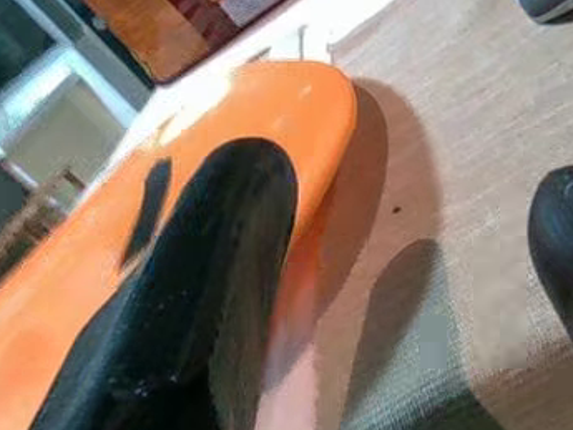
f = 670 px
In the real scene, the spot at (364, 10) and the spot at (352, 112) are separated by 5.8 in, point to point.
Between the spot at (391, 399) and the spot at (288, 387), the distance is 1.1 in.
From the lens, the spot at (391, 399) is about 4.6 in away.
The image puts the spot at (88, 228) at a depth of 13.5 in.
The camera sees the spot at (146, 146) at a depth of 14.6 in.
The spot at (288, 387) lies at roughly 5.5 in from the camera.
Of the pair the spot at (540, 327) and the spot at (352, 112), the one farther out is the spot at (352, 112).
